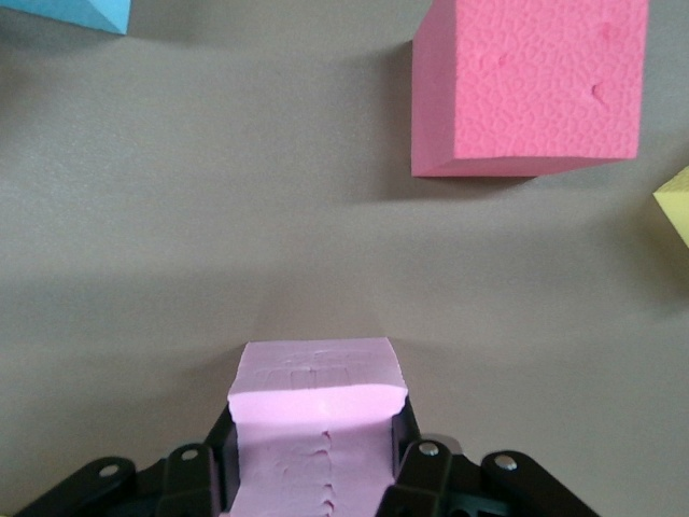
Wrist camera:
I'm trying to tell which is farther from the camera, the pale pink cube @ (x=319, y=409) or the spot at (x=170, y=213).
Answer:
The spot at (x=170, y=213).
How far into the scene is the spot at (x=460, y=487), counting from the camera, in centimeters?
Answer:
10.5 centimetres.
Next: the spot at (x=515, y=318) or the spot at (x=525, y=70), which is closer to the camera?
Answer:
The spot at (x=525, y=70).
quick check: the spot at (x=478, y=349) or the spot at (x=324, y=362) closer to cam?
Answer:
The spot at (x=324, y=362).
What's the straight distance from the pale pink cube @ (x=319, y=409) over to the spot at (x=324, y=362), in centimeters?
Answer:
2.4 centimetres.
